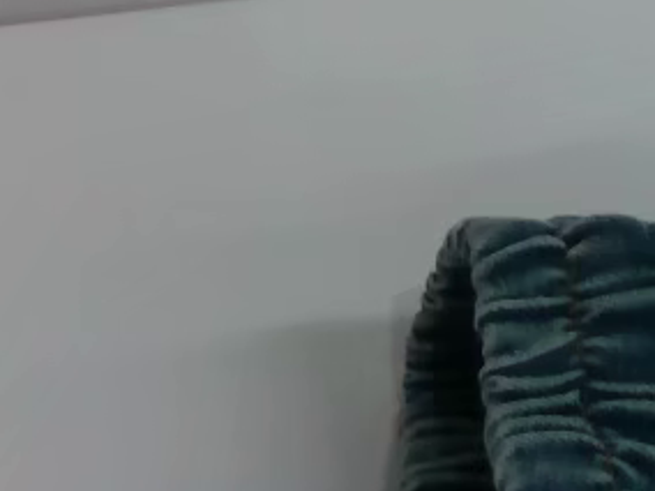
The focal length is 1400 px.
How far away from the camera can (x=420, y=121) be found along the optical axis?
1.097 ft

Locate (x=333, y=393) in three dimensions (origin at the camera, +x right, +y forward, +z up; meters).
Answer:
(0.001, 0.278, -0.029)

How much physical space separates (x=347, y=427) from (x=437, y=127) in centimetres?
8.9

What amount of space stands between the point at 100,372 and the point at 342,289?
55 mm

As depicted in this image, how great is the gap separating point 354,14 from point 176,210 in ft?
0.264

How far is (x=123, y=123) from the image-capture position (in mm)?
325

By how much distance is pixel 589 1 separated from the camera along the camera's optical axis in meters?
0.367

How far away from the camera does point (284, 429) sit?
27.2cm

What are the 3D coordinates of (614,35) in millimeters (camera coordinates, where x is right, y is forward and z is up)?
(71, 359, 52)

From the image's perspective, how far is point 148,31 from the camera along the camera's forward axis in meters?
0.346

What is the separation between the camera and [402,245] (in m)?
0.307

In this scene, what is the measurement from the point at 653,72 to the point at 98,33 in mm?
136

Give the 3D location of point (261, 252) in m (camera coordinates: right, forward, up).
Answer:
(-0.014, 0.301, -0.001)

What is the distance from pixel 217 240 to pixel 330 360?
39 millimetres

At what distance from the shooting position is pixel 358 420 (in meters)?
0.275

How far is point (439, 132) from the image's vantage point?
332 mm

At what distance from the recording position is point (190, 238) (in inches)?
11.87

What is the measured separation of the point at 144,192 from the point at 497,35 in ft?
0.337
